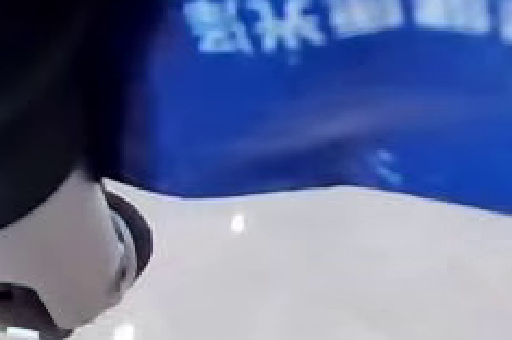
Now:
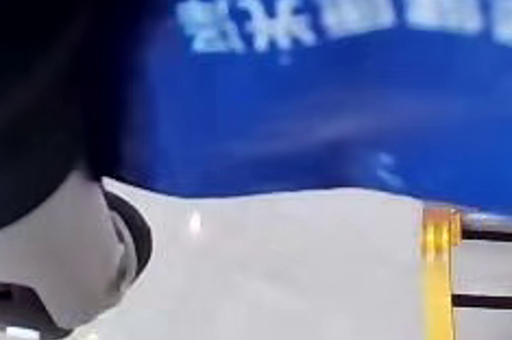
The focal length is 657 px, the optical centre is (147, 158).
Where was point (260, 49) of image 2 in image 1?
moved
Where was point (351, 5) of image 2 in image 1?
moved
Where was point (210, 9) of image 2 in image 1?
moved
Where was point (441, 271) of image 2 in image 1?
out of view
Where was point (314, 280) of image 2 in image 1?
[414, 324]
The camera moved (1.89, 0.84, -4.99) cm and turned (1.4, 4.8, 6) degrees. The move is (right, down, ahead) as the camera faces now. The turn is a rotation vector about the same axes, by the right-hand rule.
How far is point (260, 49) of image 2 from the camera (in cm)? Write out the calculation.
Same point in image 1: it moved, so can't triangulate
Depth by eye ≈ 6.7 cm
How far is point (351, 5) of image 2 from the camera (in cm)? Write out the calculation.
Same point in image 1: it moved, so can't triangulate
Depth by eye ≈ 6.1 cm
